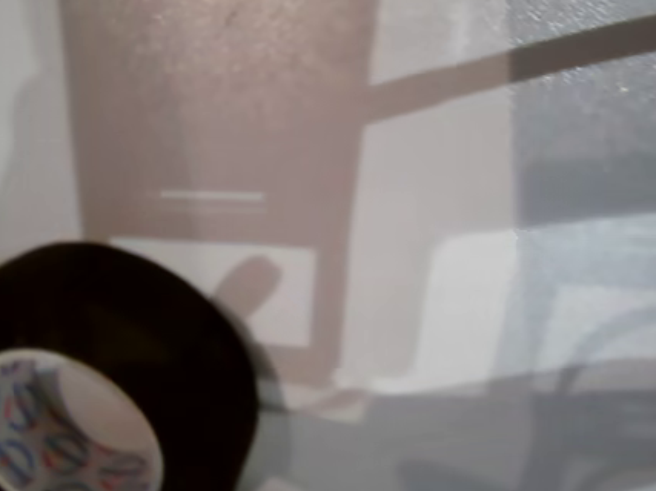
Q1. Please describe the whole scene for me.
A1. A thick black ring that looks like a roll of tape fills the lower left corner, and its pale core is printed with blue and red markings. Behind it is a pale grey and pinkish-brown background with light rectangles, darker bands and a few sparkly patches. The image is quite blurry, so the background is hard to make out.

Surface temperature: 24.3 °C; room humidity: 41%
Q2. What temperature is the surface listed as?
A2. 24.3 °C

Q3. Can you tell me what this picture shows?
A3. A blurry close-up of what looks like a roll of black tape in the lower left, in front of a pale surface crossed by shadows or reflections.

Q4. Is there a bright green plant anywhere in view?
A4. No, there isn't.

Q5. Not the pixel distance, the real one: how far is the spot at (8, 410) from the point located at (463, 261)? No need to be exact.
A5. approximately 10 cm

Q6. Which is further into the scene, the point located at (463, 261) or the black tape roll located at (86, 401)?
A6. the black tape roll

